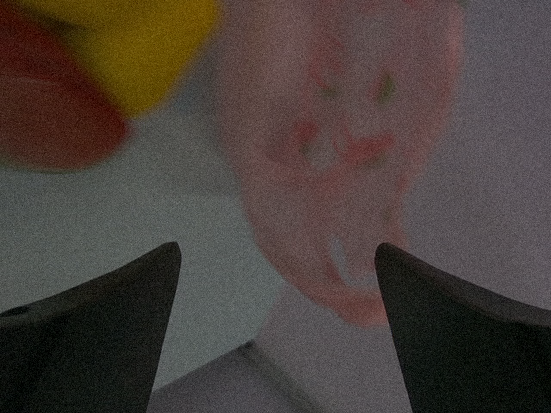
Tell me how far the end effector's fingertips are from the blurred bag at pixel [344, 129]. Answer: About 0.326 m from the blurred bag at pixel [344, 129].
